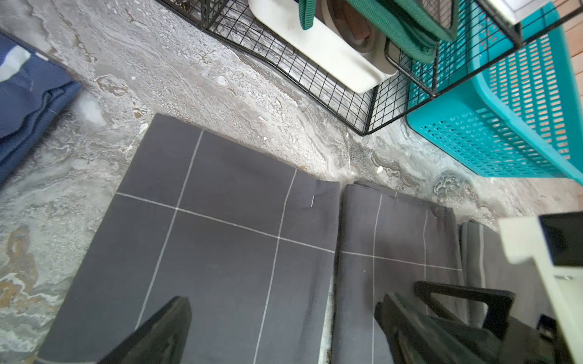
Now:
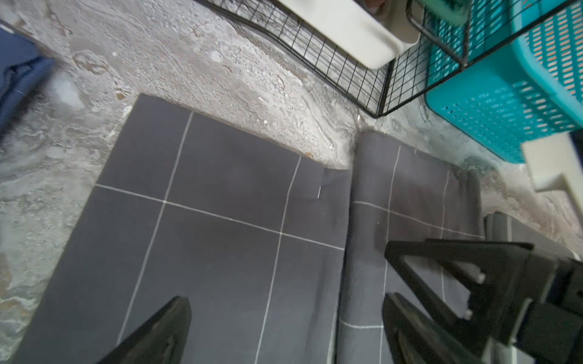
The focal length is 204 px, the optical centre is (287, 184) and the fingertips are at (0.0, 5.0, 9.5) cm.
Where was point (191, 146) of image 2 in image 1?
[201, 159]
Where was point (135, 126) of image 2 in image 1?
[153, 142]
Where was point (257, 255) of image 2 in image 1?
[257, 257]
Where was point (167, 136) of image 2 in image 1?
[180, 151]
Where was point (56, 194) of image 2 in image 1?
[80, 201]
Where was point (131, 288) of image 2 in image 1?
[147, 285]
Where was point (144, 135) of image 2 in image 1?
[160, 150]
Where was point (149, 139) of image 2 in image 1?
[164, 153]
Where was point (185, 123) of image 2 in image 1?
[197, 139]
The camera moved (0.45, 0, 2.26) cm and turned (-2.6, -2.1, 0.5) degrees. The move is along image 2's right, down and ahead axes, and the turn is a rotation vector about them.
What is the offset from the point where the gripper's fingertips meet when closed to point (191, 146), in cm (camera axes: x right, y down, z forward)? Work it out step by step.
Match in image 1: (201, 159)
Lens distortion: small
Without the rotation = (201, 159) rotated by (2.6, 2.1, -0.5) degrees = (209, 151)
Parallax in x = 209 - 191 = 18 px
Pixels from centre = 209 - 287 = -78 px
Depth = (focal length * move right - pixels from centre * move ahead) / parallax = (204 * 0.45 - (-78) * 2.26) / 18 = (91.8 - (-176.28)) / 18 = 268.08 / 18 = 14.9 cm
Right of the camera ≈ -7.0 cm
Down from the camera ≈ -2.6 cm
From the fingertips = (right, down, depth) - fingertips = (-7.0, -2.6, 14.9) - (0.0, 5.0, 9.5) = (-7.0, -7.6, 5.4) cm
Between the fingers? no
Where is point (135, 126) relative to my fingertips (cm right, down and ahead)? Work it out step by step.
Match in image 1: (153, 142)
Lens distortion: small
Without the rotation = (153, 142) rotated by (2.6, 2.1, -0.5) degrees = (162, 134)
Parallax in x = 162 - 135 = 27 px
Pixels from centre = 162 - 287 = -125 px
Depth = (focal length * move right - pixels from centre * move ahead) / parallax = (204 * 0.45 - (-125) * 2.26) / 27 = (91.8 - (-282.5)) / 27 = 374.3 / 27 = 13.9 cm
Right of the camera ≈ -10.4 cm
Down from the camera ≈ -3.7 cm
From the fingertips = (right, down, depth) - fingertips = (-10.4, -3.7, 13.9) - (0.0, 5.0, 9.5) = (-10.4, -8.7, 4.4) cm
Between the fingers? no
